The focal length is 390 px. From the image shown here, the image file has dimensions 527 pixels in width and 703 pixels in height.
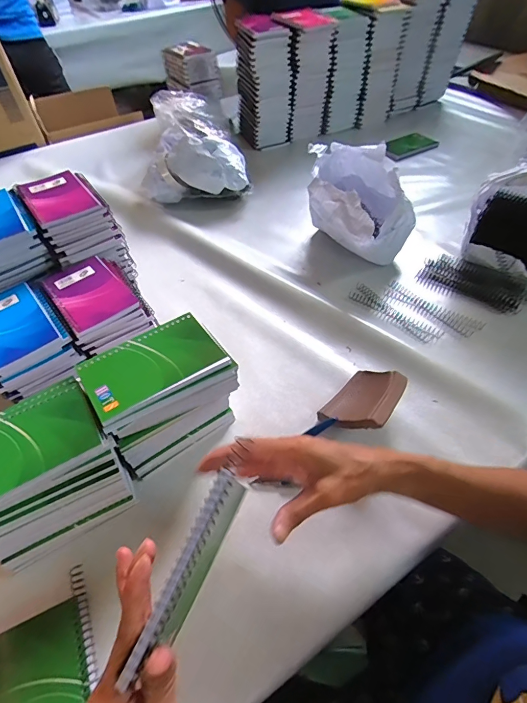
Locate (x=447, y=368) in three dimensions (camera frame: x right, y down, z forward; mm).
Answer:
(249, 22, 528)

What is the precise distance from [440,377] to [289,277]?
0.293 metres

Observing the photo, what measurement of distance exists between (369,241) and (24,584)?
59.6 centimetres

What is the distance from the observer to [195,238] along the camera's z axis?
2.431ft

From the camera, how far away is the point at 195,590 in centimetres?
29.4

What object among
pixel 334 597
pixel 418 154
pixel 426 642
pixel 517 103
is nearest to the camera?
pixel 334 597

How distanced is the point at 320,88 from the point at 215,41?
153.4cm

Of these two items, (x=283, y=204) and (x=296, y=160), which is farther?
(x=296, y=160)

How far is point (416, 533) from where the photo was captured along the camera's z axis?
0.399 m

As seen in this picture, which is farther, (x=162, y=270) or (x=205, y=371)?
(x=162, y=270)

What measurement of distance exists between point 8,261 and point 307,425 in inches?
17.47

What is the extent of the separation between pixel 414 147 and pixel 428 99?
0.284 m

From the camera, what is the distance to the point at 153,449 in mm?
444

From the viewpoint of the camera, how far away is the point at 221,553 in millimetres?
388

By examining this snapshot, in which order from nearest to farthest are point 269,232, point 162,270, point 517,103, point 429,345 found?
point 429,345, point 162,270, point 269,232, point 517,103

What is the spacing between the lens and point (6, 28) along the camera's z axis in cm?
178.8

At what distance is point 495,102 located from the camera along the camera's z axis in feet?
3.642

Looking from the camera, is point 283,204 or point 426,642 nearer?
point 426,642

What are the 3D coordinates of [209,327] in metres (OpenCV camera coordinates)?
(-0.084, -0.037, 0.611)

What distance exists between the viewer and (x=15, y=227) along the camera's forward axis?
0.502 meters

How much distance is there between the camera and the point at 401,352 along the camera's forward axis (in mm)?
547

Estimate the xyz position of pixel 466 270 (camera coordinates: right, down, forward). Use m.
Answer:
(0.350, -0.139, 0.671)

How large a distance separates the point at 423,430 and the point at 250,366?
23.6cm
